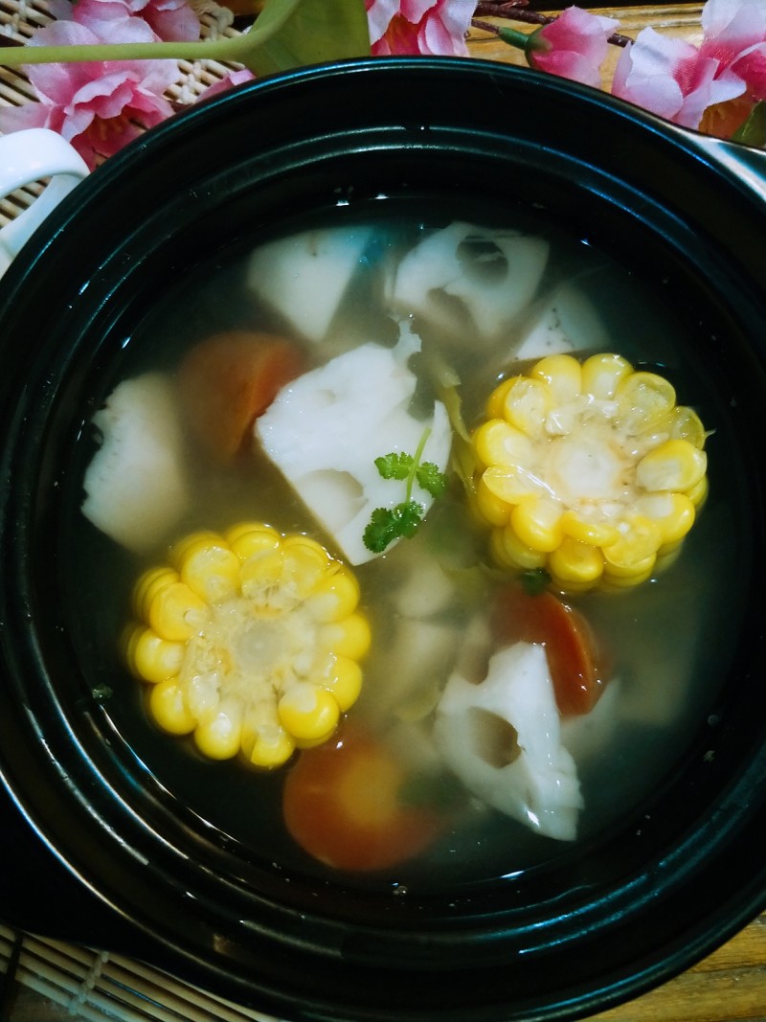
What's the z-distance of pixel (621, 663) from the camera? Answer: 0.251 meters.
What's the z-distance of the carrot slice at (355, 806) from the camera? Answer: 0.247 meters.
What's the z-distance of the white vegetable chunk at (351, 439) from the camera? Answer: 0.253 meters.
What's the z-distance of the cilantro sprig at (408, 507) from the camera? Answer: 0.246 meters.
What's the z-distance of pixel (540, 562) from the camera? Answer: 0.246 meters.
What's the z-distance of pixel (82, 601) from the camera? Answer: 0.247 meters.
